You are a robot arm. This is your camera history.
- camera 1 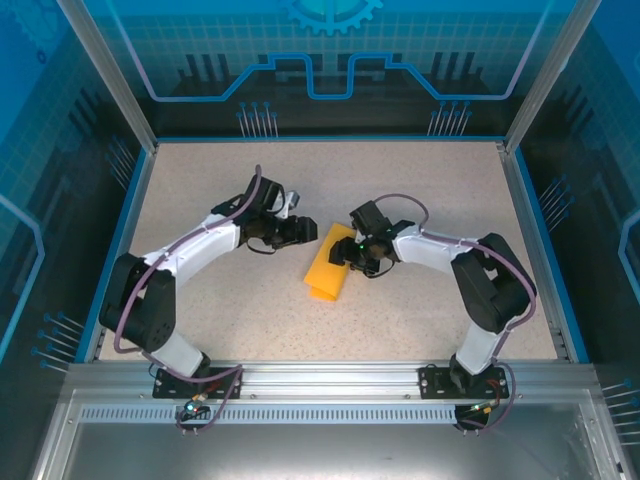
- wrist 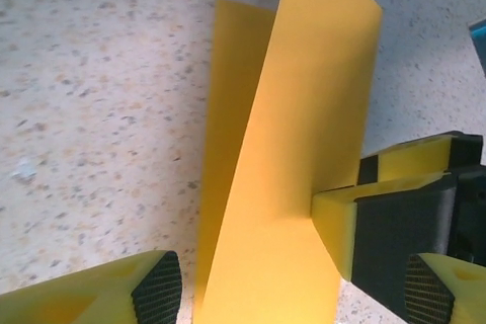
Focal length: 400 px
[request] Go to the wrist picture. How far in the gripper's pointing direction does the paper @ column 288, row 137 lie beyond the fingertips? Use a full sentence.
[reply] The axial distance from the jaws to the paper @ column 288, row 137 is 3.6 inches.
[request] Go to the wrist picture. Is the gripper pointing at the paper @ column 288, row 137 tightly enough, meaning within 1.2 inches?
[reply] yes
